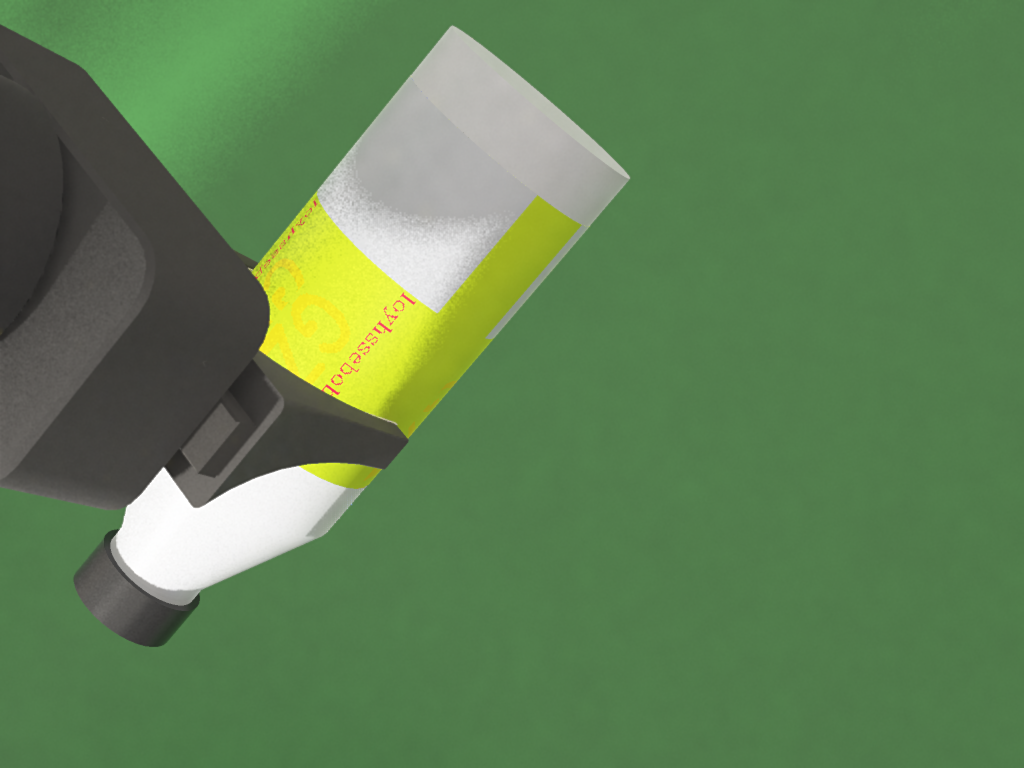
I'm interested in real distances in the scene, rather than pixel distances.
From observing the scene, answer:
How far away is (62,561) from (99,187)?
1.31m

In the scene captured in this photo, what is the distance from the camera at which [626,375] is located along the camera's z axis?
152.9 centimetres

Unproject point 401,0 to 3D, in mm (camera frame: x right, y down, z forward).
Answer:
(-111, -385, 1647)

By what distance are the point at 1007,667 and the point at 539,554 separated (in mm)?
423

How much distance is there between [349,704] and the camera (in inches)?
58.30

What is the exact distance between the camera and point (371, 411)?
0.39 metres

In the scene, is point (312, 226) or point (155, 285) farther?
point (312, 226)

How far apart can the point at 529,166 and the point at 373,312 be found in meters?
0.05

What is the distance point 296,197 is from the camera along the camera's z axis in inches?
63.25

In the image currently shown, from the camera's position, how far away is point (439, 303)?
379 mm

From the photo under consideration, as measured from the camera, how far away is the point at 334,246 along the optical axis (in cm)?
37.9

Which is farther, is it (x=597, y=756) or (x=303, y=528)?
(x=597, y=756)

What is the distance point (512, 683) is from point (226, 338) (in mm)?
1199

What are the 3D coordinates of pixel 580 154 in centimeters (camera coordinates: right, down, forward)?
(1.6, -5.2, 37.1)

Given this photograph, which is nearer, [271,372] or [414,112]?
[271,372]

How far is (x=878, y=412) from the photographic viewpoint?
149.6cm

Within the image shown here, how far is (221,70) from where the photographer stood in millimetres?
1649
